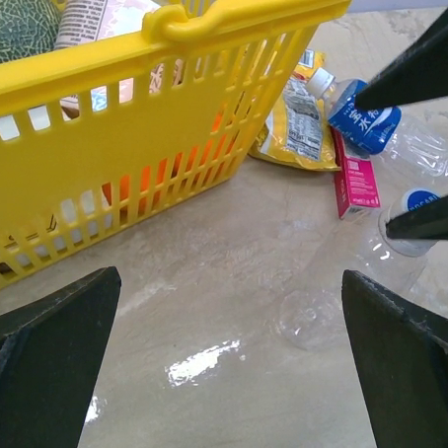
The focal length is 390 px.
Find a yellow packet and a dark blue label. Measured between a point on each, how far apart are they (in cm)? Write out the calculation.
Yellow packet: at (295, 137), depth ≈ 44.8 cm
Dark blue label: at (369, 129), depth ≈ 43.4 cm
Difference across the image ≈ 8.2 cm
Depth difference = 44.8 - 43.4 = 1.4 cm
Distance = √(difference across the image² + depth difference²) = √(8.2² + 1.4²) = 8.3 cm
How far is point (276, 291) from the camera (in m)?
0.383
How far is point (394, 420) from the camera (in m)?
0.100
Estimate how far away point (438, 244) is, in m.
0.459
